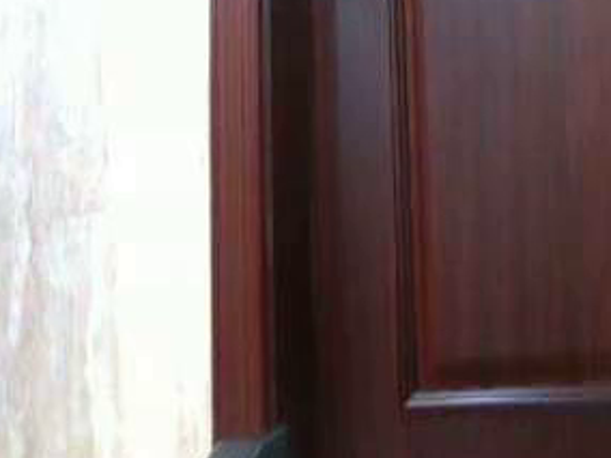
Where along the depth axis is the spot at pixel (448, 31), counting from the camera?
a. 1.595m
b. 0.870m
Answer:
b.
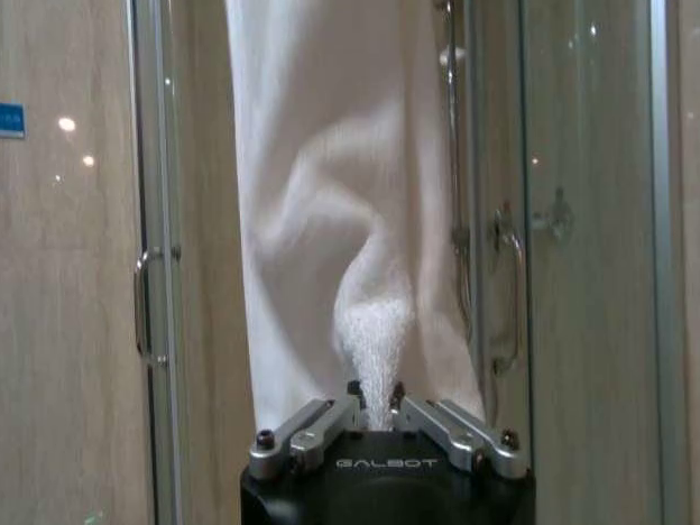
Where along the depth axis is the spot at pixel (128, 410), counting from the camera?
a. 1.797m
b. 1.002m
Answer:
b.
